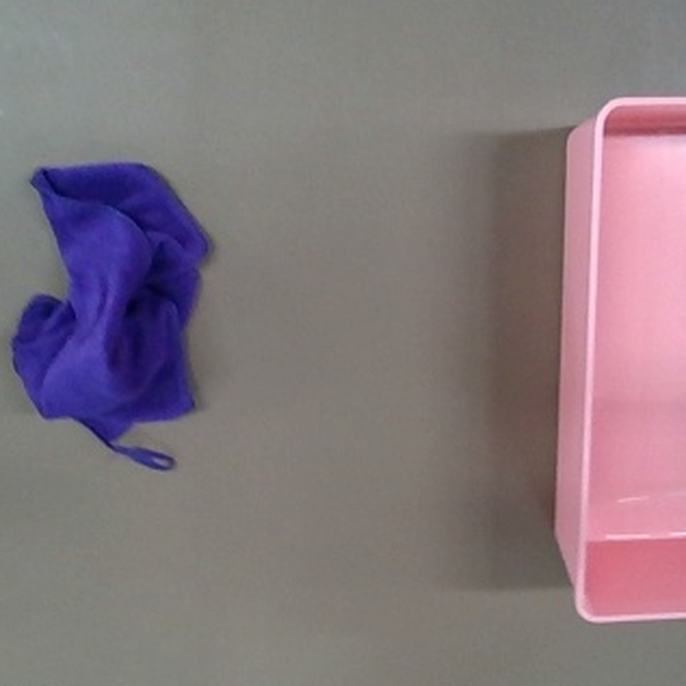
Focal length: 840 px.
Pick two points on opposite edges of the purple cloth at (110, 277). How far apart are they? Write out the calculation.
True span ≈ 18.7 cm
Edges: (97, 435), (120, 165)
Span in the image = √((120 - 97)² + (435 - 165)²) = 271 px
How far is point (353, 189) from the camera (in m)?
0.562
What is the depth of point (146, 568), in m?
0.633
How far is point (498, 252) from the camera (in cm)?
57.5
